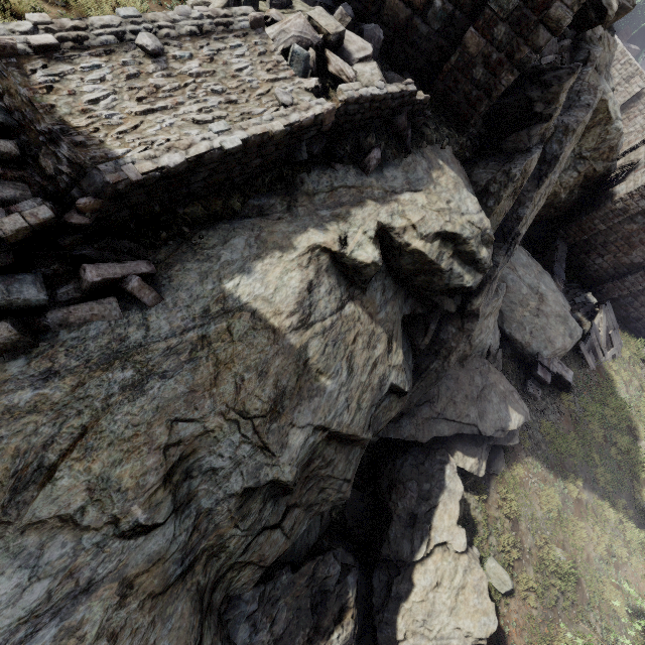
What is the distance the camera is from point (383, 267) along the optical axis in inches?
250

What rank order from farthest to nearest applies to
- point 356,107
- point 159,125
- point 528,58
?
1. point 528,58
2. point 356,107
3. point 159,125

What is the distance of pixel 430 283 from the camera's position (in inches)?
271

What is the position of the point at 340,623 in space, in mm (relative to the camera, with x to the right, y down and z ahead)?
(298, 5079, 5445)

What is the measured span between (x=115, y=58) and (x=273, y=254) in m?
2.77

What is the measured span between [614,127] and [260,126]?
19.3m

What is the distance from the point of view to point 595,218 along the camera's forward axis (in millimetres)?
18469

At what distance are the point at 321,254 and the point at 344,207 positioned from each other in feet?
3.83

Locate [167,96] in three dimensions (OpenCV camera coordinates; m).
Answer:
(-1.85, -2.71, 3.86)

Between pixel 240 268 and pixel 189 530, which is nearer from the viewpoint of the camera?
pixel 189 530

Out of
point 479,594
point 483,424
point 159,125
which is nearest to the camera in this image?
point 159,125

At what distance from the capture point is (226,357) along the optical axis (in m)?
3.82

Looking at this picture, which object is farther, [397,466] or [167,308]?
[397,466]

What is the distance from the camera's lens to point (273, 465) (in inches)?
153

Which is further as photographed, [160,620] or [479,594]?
[479,594]

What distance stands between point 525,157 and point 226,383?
8545mm

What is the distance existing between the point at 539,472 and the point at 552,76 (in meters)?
14.0

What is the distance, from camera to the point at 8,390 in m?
2.93

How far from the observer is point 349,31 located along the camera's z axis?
583cm

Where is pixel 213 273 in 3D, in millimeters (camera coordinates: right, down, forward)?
(-1400, -626, 4129)

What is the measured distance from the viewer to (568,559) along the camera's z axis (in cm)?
1191

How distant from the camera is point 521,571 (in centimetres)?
1123

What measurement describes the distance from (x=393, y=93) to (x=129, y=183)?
14.8 ft
